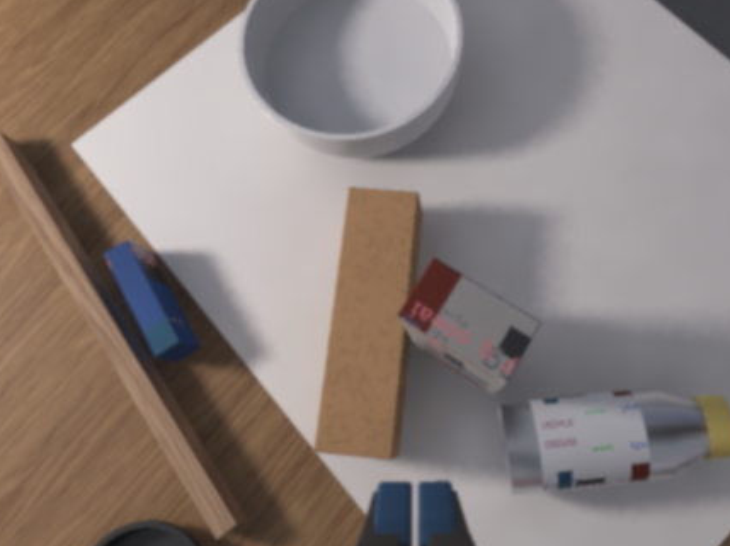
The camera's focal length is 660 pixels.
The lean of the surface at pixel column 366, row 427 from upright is 90°.
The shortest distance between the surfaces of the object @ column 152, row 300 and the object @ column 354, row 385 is 0.081 meters.
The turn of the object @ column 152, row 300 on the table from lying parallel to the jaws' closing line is 58°.
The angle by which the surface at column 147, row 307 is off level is 0°.
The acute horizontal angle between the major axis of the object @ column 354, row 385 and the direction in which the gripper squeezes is 84°.
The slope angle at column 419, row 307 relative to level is 0°.
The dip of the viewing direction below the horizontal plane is 76°.
